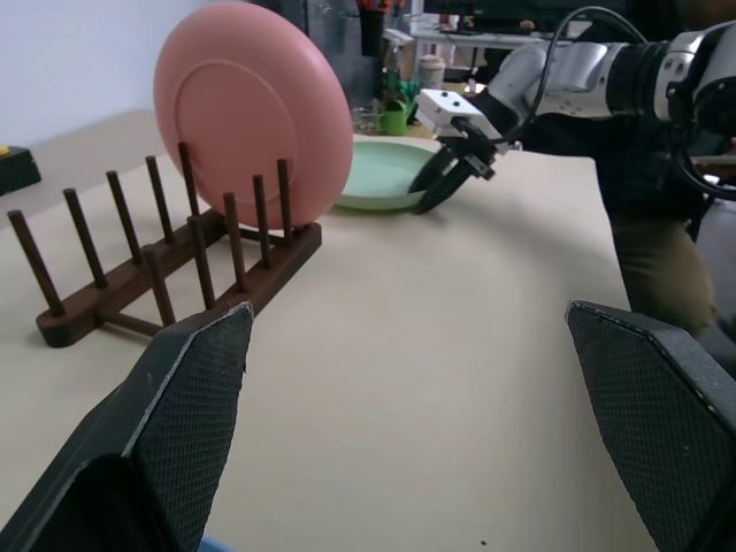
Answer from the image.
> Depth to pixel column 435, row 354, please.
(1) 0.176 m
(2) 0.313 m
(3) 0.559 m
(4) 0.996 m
2
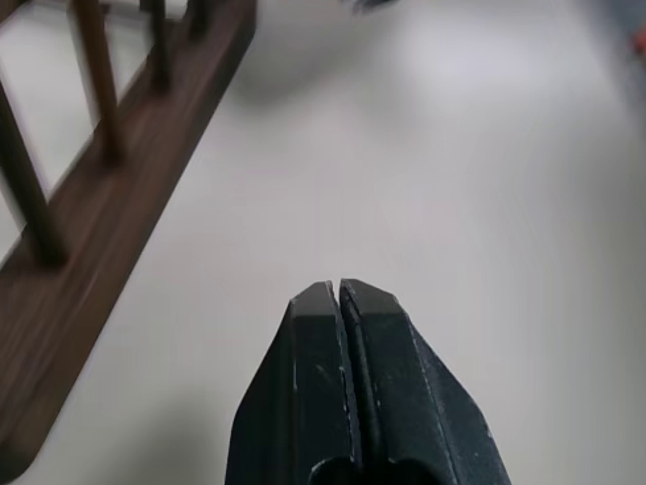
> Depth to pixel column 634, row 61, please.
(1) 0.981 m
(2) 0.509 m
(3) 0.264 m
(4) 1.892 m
3
